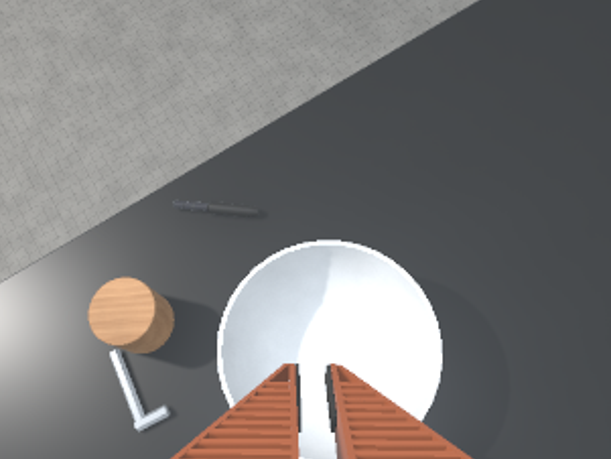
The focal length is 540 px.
Q1. What's the depth to the cylinder at 130,315?
A1. about 371 millimetres

Q2. What's the depth to the surface at 143,364?
A2. about 405 millimetres

Q3. What's the depth to the hex key at 132,395?
A3. about 391 millimetres

Q4. What's the depth to the bowl at 331,323?
A4. about 404 millimetres

Q5. What's the depth to the surface at 57,181?
A5. about 1236 millimetres

